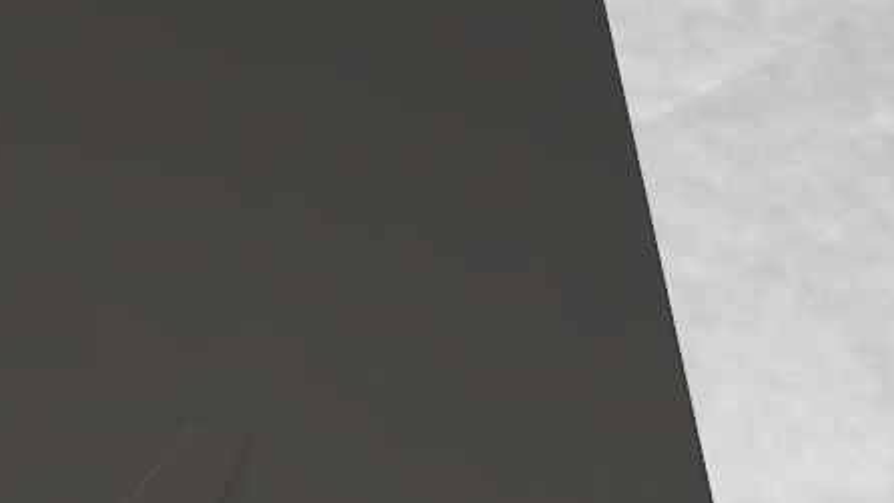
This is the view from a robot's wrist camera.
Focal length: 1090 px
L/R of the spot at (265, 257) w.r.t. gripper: left
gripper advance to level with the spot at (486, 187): 32 centimeters
